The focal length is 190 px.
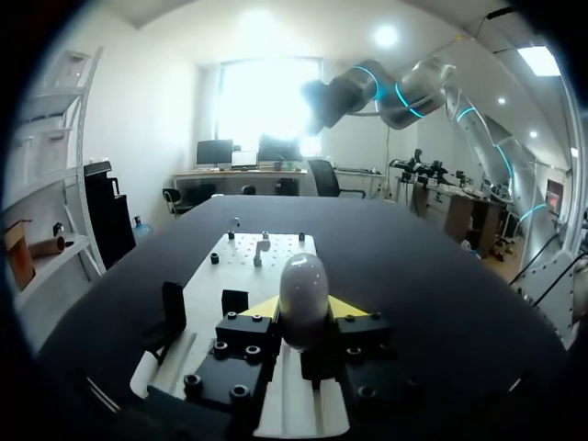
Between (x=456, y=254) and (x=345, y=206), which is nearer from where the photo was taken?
(x=456, y=254)

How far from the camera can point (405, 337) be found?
0.136 meters

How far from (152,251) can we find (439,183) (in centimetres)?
229.5

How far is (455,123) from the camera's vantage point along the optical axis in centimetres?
214.8

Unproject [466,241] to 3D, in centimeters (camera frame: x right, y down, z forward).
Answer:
(160.0, 16.0, 139.0)

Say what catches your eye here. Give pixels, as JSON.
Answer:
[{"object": "white case", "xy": [303, 280]}]

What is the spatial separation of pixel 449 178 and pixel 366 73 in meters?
2.833

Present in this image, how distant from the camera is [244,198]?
627 millimetres

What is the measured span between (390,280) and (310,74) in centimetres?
307.3

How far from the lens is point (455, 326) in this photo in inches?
5.24

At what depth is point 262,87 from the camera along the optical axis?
2.318m

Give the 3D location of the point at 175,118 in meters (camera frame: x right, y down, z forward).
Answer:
(-1.699, -1.408, 1.870)

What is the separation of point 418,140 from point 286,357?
10.456 feet

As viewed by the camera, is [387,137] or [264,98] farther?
[387,137]

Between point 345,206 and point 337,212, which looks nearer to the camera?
point 337,212

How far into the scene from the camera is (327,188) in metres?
1.826

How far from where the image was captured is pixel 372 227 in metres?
0.408

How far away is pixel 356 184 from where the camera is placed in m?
2.503
